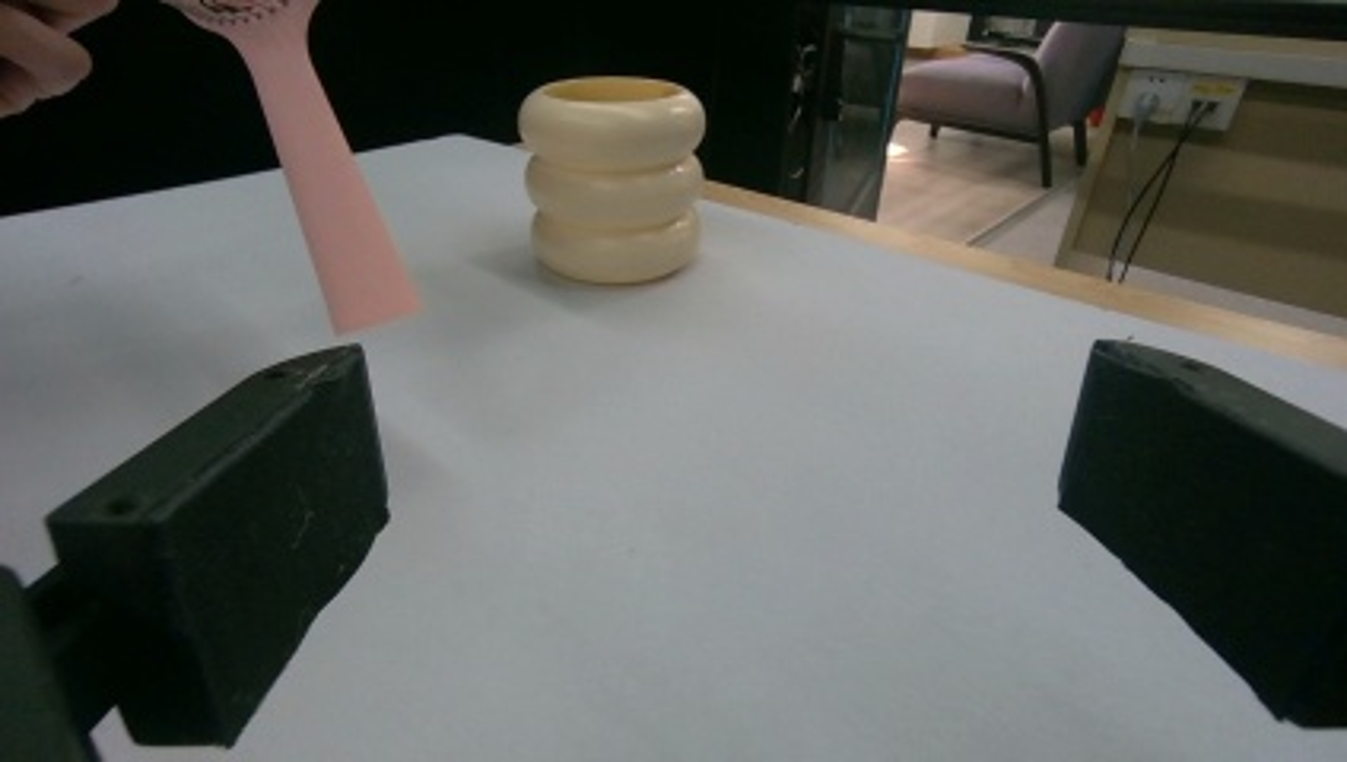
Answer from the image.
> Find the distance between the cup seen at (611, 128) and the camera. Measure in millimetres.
345mm
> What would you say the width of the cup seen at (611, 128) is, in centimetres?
9.7cm
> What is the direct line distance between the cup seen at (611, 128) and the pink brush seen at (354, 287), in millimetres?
167mm
